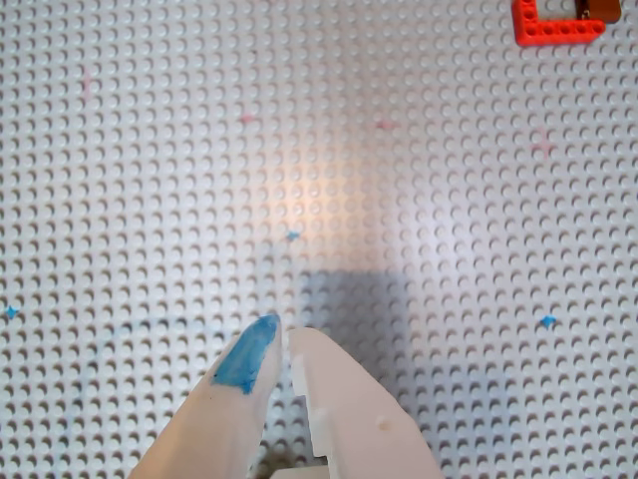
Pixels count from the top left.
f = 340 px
the spot at <576, 93> distance from viewpoint = 239 millimetres
camera range to the spot at <181, 68> = 239 millimetres
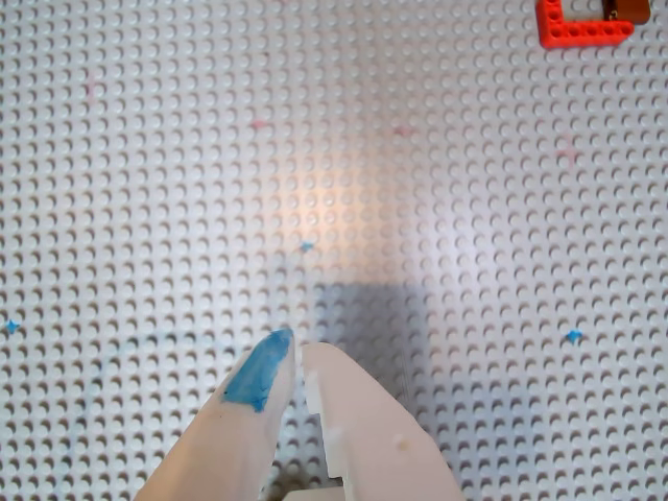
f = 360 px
the spot at <494, 229> distance from viewpoint = 234 millimetres
camera range to the spot at <587, 182> = 239 millimetres
